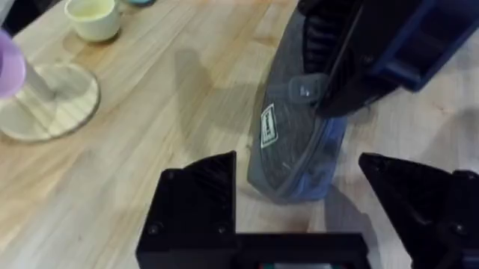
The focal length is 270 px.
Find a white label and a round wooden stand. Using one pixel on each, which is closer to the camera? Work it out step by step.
White label: pixel (267, 125), depth ≈ 23.7 cm
Round wooden stand: pixel (45, 97), depth ≈ 28.1 cm
Compare the depths: 23.7 < 28.1
Closer to the camera: white label
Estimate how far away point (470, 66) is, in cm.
37.8
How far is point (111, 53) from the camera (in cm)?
34.1
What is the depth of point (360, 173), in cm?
28.0
